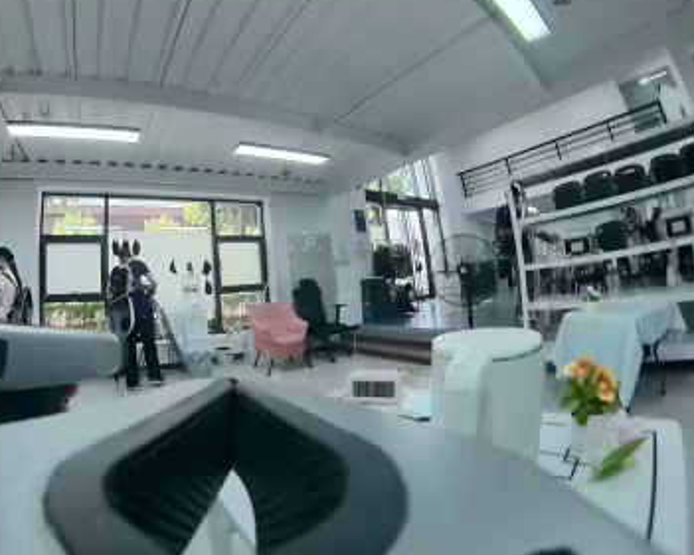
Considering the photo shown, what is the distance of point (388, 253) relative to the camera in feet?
18.663

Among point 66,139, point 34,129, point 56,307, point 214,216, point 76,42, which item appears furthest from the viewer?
point 214,216

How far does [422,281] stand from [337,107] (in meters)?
4.173

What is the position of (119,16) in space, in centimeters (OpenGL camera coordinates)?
(-128.1, 164.7, -105.9)

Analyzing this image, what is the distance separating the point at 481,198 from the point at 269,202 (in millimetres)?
4774

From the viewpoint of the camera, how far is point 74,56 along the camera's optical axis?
1.159 metres

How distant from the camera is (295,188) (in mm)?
4933

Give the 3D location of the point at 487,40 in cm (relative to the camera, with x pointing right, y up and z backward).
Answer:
(132.8, 187.7, -212.1)

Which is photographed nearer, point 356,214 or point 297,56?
point 297,56

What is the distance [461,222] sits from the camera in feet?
21.484

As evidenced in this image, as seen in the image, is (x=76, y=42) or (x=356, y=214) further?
(x=356, y=214)

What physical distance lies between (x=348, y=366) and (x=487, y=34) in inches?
147.46

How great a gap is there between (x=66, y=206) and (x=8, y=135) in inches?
53.46

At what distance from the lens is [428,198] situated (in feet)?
20.619

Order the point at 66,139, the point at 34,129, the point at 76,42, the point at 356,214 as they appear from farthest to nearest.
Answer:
1. the point at 356,214
2. the point at 66,139
3. the point at 34,129
4. the point at 76,42

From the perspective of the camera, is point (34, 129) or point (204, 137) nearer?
point (34, 129)

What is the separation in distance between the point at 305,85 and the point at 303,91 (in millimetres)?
96

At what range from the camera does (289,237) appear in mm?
4675

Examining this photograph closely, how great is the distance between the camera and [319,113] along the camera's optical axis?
295.4cm

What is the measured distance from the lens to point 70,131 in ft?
4.958

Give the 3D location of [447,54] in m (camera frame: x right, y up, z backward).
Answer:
(1.006, 1.855, -2.274)

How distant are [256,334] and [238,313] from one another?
909mm

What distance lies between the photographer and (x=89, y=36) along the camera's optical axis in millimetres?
1081
